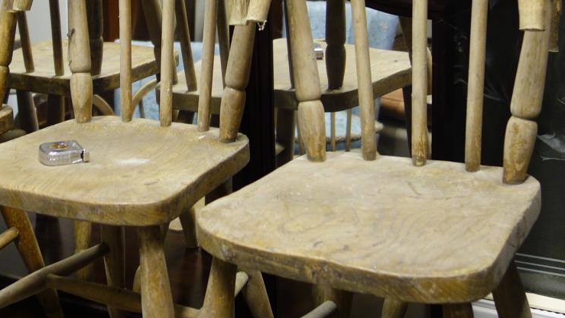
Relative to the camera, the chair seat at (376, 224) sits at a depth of 112.9 cm.
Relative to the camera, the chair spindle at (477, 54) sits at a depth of 122.4 cm.
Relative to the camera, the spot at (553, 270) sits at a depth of 154.0 cm.
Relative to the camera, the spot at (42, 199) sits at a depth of 121.7 cm.
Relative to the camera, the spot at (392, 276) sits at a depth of 104.0 cm.
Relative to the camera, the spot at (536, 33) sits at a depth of 116.7 cm.
